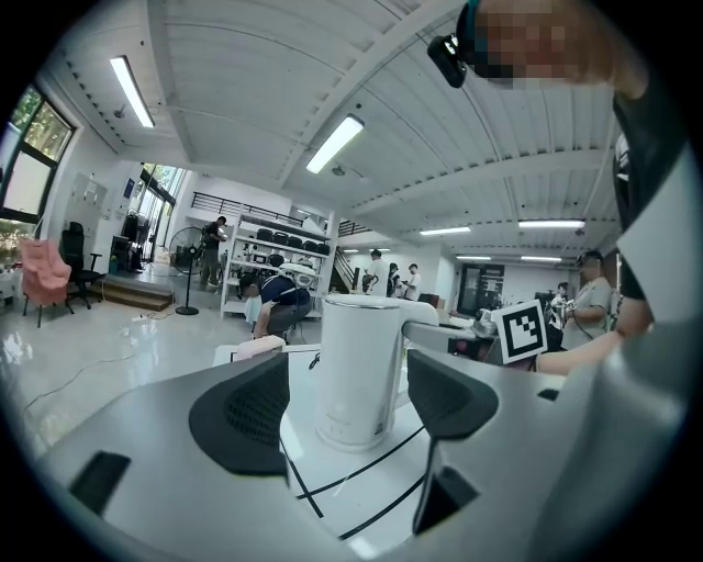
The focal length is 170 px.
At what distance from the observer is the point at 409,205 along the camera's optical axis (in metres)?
3.29

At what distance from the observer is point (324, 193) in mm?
3454

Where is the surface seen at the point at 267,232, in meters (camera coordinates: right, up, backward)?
(-1.437, 0.777, -2.689)

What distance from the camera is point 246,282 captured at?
153.3cm

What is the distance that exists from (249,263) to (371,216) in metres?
3.20

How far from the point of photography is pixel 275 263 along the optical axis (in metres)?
2.86

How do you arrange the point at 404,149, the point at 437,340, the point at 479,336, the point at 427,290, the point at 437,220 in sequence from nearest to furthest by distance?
the point at 479,336 → the point at 437,340 → the point at 404,149 → the point at 437,220 → the point at 427,290

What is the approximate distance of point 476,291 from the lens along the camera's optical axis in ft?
14.93

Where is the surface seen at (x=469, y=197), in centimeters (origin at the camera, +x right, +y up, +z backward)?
(212.4, 140.4, -238.4)

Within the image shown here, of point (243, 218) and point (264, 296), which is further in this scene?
point (243, 218)

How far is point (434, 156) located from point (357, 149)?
1055mm

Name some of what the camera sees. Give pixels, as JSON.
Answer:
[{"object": "kettle", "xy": [357, 367]}]

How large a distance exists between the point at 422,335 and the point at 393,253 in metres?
5.57

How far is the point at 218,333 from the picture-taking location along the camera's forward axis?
1.83 metres

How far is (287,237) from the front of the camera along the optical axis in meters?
2.91

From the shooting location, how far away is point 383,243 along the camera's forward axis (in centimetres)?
520.5

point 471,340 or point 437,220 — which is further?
point 437,220

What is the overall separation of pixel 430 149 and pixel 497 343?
8.044 feet
